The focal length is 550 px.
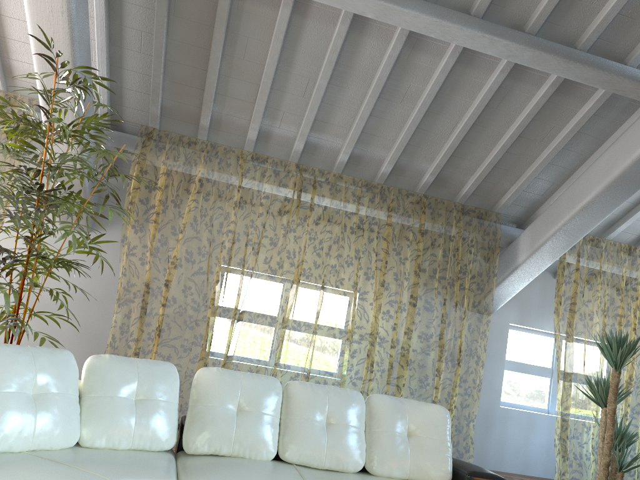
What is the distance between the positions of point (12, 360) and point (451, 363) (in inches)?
347

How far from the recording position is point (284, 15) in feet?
13.0

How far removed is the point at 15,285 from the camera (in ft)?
17.0

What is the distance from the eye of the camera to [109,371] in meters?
2.65

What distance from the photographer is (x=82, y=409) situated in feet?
8.29

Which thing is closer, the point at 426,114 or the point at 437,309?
the point at 426,114

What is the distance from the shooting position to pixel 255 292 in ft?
35.3

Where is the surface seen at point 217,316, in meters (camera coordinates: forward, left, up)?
(9.96, 1.85, -1.38)

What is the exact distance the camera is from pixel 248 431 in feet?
9.06

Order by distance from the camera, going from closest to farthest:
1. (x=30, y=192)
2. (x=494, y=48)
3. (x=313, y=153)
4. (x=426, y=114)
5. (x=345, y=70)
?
1. (x=30, y=192)
2. (x=494, y=48)
3. (x=345, y=70)
4. (x=426, y=114)
5. (x=313, y=153)

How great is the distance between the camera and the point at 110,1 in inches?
158

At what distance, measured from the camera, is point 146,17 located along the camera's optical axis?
4105mm

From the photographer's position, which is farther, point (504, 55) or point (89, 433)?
point (504, 55)

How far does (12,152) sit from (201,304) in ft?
23.6

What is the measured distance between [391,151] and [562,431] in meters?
12.6

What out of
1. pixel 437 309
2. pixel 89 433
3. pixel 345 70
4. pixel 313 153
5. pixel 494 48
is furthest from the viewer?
pixel 437 309

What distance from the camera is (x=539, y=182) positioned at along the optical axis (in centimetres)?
528

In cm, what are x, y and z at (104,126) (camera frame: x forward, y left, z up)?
(350, 136, 72)

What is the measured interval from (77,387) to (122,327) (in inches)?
330

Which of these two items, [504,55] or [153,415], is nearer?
[153,415]

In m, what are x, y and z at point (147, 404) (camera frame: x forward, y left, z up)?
(2.67, 0.83, -0.79)

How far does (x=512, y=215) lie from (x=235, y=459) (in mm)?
4070

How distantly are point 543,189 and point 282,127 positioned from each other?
2.58 m
